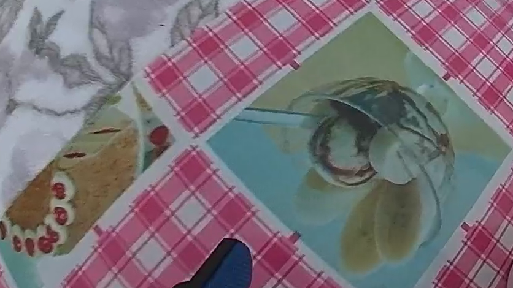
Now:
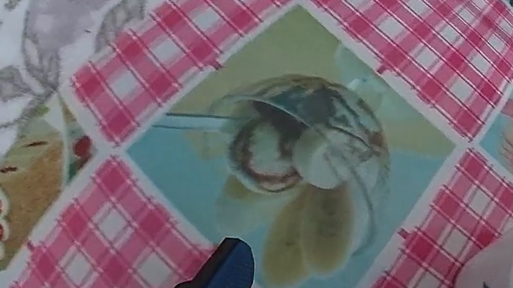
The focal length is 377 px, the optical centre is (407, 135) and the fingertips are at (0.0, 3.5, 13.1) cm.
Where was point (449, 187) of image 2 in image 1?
[505, 186]
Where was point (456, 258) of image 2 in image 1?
[510, 252]
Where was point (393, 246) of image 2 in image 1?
[456, 239]
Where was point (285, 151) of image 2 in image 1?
[361, 147]
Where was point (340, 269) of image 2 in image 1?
[409, 258]
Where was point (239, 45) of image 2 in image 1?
[315, 47]
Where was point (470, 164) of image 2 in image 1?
out of view
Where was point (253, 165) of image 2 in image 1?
[332, 160]
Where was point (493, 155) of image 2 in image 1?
out of view
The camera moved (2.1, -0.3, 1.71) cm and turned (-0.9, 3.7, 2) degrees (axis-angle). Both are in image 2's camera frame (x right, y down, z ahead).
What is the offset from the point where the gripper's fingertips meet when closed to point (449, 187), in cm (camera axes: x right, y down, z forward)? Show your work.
Match in image 1: (505, 186)
Lens distortion: too large to triangulate
Estimated depth ~ 19.1 cm
Right of the camera = (x - centre x) * depth / focal length = (449 - 407) * 19.1 / 377 = 2.1 cm
Down from the camera = (y - centre y) * depth / focal length = (187 - 135) * 19.1 / 377 = 2.6 cm
From the fingertips = (right, down, depth) - fingertips = (2.1, 2.6, 19.1) - (0.0, 3.5, 13.1) = (2.1, -0.9, 6.0) cm
If I closed now, would that point be between the fingertips? no
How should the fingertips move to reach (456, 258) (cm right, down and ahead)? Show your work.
Match in image 1: (510, 252)
Lens distortion: too large to triangulate
Estimated depth ~ 17.9 cm
Right of the camera ~ 2.4 cm
Down from the camera ~ 6.1 cm
From the fingertips = (right, down, depth) - fingertips = (2.4, 6.1, 17.9) - (0.0, 3.5, 13.1) = (2.4, 2.6, 4.8) cm
If I closed now, would that point be between the fingertips? no
